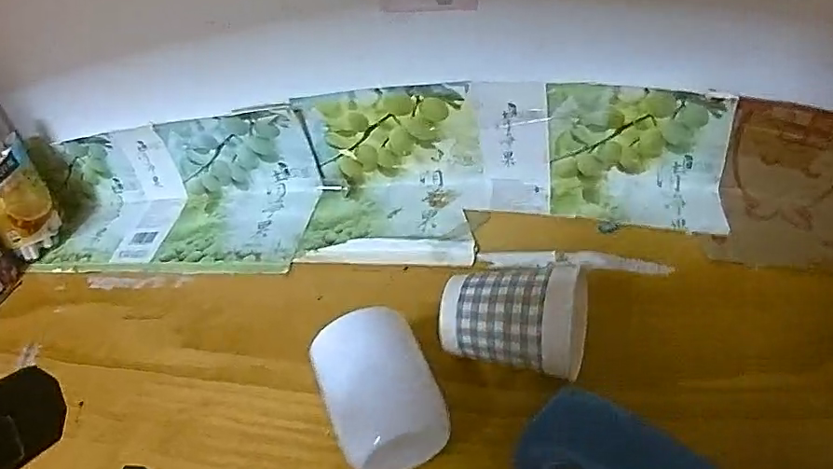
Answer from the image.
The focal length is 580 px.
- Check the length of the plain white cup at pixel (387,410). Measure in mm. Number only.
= 100
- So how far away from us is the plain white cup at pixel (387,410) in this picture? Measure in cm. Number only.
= 31.3
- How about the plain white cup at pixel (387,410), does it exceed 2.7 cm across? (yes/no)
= yes
